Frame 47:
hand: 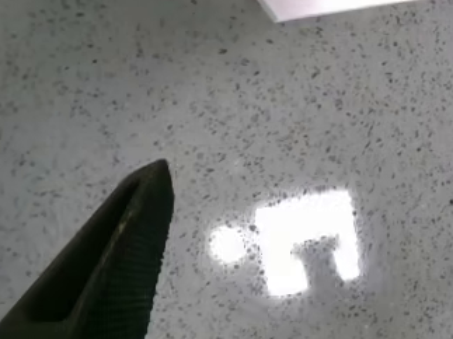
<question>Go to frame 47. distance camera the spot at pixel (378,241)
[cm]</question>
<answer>30.4</answer>
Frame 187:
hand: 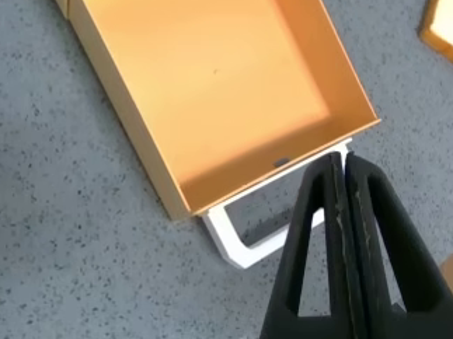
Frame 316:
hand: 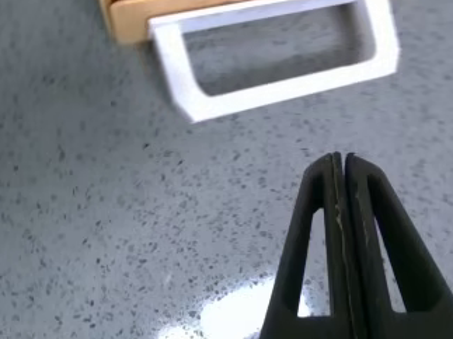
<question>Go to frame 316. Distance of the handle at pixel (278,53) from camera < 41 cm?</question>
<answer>yep</answer>
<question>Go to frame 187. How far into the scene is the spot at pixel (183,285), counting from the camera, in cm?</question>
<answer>36.9</answer>
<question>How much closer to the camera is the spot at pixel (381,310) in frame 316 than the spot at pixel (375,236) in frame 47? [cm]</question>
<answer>22.9</answer>
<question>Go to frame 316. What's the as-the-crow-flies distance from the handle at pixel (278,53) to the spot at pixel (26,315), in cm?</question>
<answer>22.7</answer>
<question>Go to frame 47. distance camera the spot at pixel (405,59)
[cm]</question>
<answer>28.0</answer>
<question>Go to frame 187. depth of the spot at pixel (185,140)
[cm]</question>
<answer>39.6</answer>
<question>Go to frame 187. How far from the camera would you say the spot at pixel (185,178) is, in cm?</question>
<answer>38.9</answer>
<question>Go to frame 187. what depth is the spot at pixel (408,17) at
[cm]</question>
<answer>52.3</answer>
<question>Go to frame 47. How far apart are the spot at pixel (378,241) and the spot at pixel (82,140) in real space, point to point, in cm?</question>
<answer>20.2</answer>
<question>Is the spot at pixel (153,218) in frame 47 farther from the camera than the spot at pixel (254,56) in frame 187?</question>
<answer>nope</answer>
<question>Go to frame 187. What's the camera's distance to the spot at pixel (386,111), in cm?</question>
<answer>47.9</answer>
